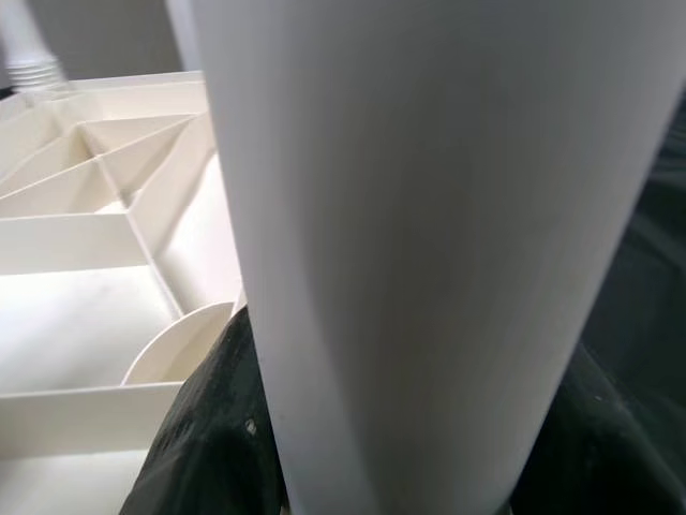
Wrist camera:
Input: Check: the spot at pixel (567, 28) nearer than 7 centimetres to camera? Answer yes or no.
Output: yes
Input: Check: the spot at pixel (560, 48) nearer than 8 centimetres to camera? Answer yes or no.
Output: yes
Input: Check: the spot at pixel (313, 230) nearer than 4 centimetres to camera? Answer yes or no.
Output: no
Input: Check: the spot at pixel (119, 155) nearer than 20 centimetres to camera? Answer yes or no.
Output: no
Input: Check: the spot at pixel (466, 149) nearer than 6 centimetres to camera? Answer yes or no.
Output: yes
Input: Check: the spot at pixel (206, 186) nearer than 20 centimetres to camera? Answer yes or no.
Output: no
